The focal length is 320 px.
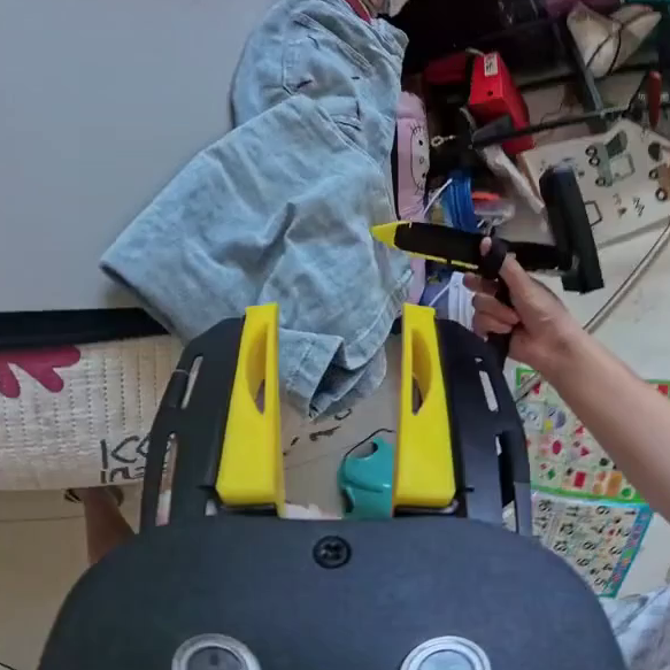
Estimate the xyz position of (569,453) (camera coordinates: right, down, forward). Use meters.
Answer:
(1.027, 0.554, 1.160)

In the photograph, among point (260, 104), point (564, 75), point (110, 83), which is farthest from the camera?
point (564, 75)

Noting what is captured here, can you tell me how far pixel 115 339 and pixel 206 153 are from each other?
0.182 meters

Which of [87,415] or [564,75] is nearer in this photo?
[87,415]

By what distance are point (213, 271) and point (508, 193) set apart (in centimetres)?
130.5

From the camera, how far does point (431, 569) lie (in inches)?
1.87

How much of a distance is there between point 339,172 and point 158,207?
197 mm

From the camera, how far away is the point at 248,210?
0.279m

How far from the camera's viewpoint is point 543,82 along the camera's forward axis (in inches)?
41.69

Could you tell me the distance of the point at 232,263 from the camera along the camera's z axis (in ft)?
0.882

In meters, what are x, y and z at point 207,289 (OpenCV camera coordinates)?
(-0.103, -0.035, 0.246)

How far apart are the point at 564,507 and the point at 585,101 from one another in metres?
1.862

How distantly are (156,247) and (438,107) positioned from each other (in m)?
1.367

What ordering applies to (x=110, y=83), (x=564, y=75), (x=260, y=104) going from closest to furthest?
1. (x=110, y=83)
2. (x=260, y=104)
3. (x=564, y=75)

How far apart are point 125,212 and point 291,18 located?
336 mm

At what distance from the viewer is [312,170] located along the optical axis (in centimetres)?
31.1

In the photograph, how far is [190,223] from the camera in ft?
0.778

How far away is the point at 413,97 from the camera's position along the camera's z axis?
952 mm

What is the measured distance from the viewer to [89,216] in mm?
204

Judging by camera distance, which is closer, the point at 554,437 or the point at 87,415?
the point at 87,415

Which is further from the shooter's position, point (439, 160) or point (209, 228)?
point (439, 160)

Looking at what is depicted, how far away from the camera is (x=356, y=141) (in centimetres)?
36.4

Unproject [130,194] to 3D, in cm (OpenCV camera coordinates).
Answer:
(-17.6, -11.4, 22.5)
